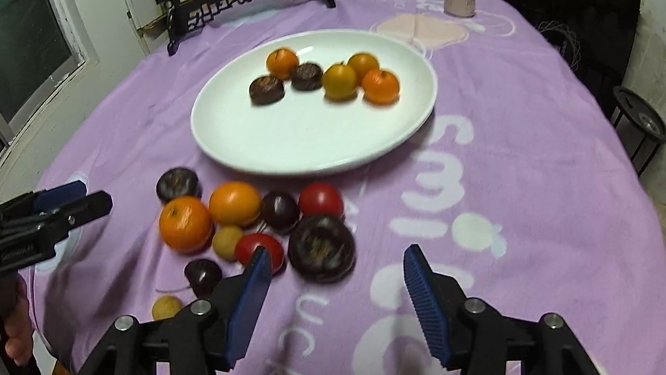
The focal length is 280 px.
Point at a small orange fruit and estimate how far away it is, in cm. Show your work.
Position in the image: (234, 201)
Endpoints: (234, 225), (235, 181)
Size in pixels = √((235 − 234)² + (225 − 181)²) = 44 px
True size ≈ 3.2 cm
Depth = focal length × true size ÷ size in pixels = 280 × 3.2 ÷ 44 = 20.4 cm
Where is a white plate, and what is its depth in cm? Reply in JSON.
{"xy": [301, 135], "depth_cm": 26.1}
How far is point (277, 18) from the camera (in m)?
0.525
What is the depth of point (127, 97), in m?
0.402
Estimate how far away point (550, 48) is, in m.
0.341
